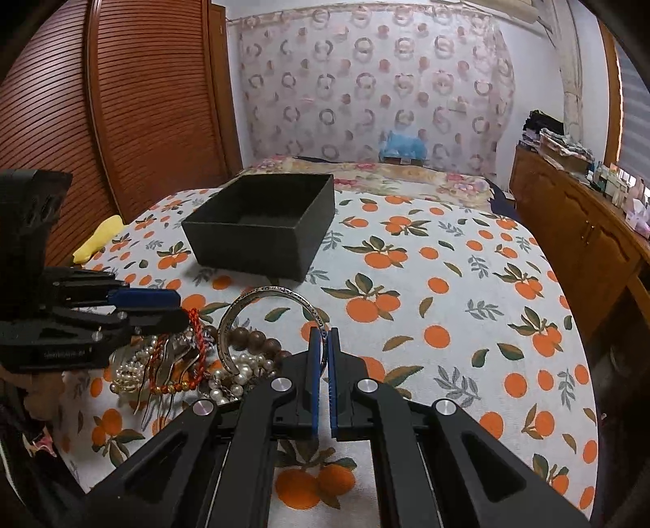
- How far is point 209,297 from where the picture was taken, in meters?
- about 0.219 meters
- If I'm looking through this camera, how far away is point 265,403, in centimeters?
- about 6.8 centimeters
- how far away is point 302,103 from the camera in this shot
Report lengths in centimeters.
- about 175.9 centimeters
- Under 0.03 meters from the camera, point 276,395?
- no
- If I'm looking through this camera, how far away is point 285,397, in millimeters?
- about 74 millimeters
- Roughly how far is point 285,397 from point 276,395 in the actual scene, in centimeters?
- about 0.3 centimeters
